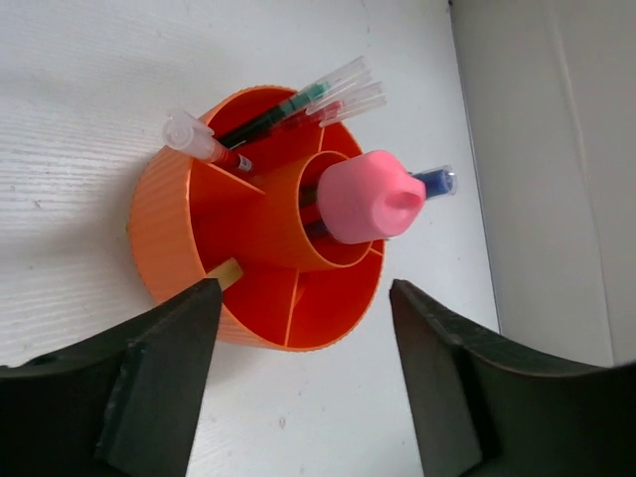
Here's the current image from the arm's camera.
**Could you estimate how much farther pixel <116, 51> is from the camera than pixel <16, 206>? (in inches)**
About 1.8 inches

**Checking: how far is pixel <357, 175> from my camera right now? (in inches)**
About 6.7 inches

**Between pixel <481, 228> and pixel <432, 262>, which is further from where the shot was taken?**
Pixel <481, 228>

